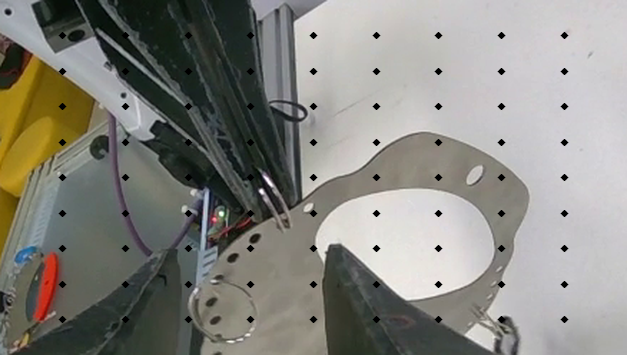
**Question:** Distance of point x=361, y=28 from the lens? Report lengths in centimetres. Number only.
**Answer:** 69.8

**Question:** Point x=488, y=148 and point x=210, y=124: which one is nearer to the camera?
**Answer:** point x=210, y=124

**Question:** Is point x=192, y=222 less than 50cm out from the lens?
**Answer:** no

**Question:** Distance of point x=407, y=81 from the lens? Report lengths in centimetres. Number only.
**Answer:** 60.5

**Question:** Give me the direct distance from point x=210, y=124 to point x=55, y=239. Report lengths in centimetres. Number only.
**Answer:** 78.5

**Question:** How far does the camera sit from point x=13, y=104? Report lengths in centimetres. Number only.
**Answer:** 267.7

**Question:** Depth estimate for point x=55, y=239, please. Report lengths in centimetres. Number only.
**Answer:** 86.8

